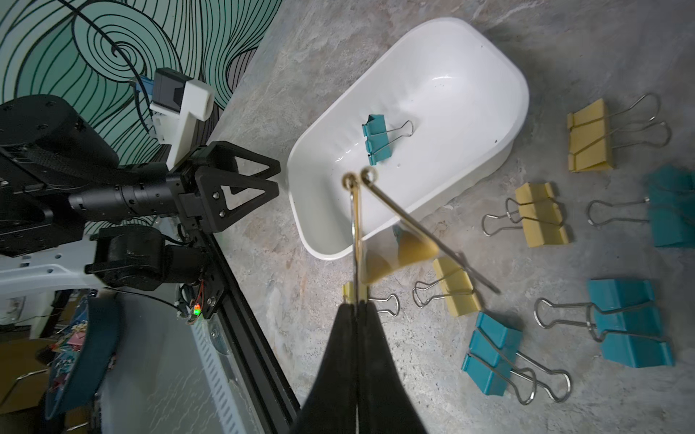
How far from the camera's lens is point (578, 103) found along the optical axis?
21.7cm

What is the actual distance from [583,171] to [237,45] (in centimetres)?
73.0

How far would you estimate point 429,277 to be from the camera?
24.9 centimetres

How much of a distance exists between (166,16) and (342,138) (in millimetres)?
514

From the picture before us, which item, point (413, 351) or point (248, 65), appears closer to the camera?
point (413, 351)

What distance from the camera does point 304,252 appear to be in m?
0.350

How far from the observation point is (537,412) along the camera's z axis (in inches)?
7.13

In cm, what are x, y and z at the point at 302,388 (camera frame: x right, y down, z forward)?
(-6.4, 20.2, 30.1)

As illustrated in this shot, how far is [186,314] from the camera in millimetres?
493

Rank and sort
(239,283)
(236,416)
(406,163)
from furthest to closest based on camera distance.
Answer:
(239,283) → (236,416) → (406,163)

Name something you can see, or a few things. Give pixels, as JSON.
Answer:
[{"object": "yellow binder clip", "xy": [413, 250]}]

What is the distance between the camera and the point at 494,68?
21.5 centimetres

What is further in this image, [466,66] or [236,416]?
[236,416]

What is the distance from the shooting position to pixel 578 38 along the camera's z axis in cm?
23.0

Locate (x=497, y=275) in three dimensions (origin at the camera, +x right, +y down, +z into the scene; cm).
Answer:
(12.8, 5.1, 21.7)

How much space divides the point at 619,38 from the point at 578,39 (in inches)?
1.12

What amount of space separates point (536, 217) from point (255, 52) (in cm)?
72.1

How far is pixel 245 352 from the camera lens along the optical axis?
378 mm
